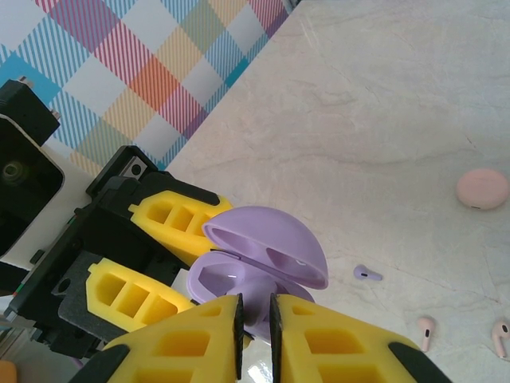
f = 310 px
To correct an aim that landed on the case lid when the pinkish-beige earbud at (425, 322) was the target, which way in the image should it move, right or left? Right.
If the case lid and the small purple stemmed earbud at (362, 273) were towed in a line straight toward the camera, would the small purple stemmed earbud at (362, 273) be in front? No.
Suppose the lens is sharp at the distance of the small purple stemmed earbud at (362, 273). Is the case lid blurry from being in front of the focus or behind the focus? In front of the focus.
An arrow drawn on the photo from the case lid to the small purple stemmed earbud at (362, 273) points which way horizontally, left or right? Right.
